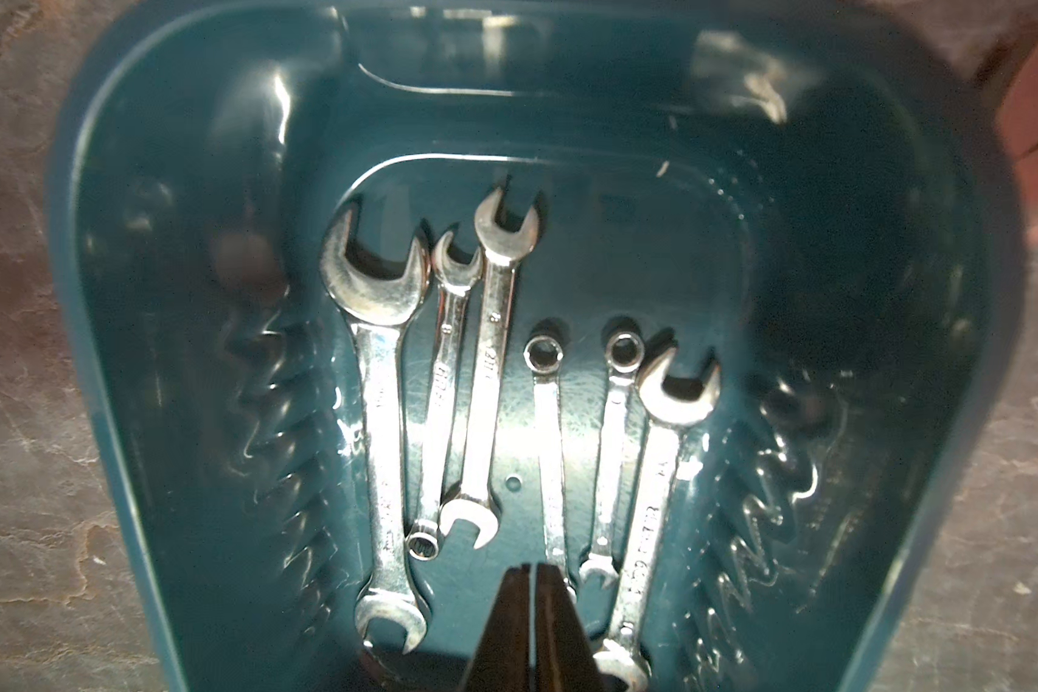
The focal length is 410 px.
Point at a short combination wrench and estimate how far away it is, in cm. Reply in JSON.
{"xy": [625, 346], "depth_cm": 13.5}
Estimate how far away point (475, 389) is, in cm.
14.7
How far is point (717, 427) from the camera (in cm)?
13.6
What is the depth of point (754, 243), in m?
0.12
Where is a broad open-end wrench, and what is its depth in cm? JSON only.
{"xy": [674, 414], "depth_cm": 13.7}
